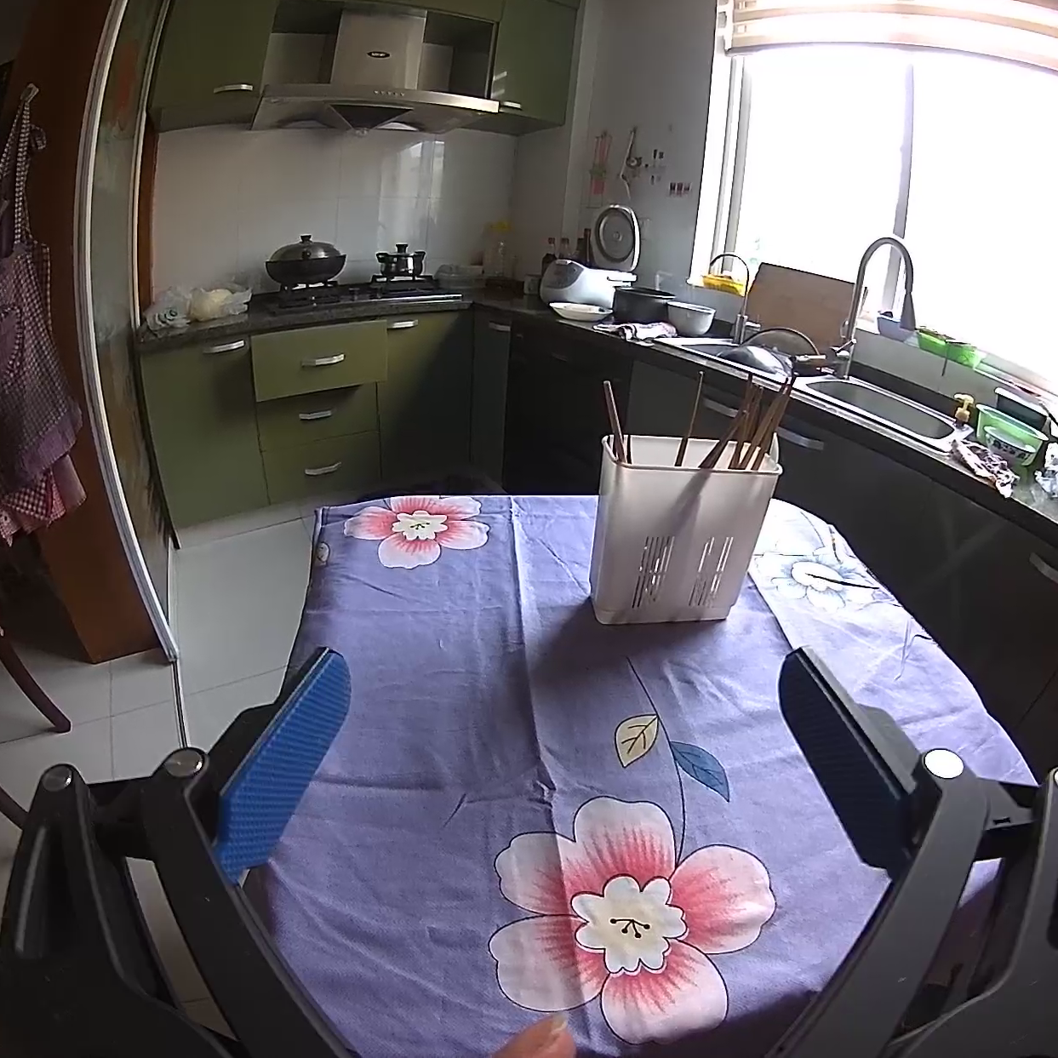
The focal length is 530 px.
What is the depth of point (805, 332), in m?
1.425
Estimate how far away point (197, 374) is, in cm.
141.1
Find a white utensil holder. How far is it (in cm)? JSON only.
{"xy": [674, 540], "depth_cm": 42.9}
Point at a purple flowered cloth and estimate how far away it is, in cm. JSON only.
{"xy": [551, 809], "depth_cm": 29.9}
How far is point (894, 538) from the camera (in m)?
0.876
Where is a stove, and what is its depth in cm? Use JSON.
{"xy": [300, 299], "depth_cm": 175.2}
